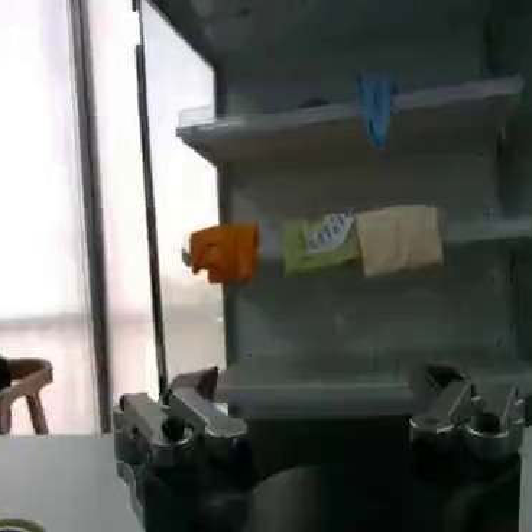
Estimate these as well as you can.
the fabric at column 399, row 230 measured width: 18.7 centimeters
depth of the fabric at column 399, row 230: 115.1 centimeters
